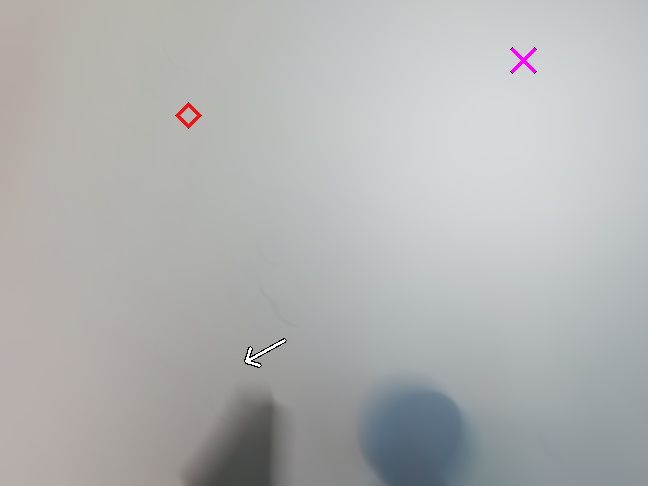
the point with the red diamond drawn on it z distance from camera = 38.1 cm.
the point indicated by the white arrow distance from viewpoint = 33.1 cm.
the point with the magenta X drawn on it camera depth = 40.1 cm.
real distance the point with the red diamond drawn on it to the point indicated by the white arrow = 13.7 cm.
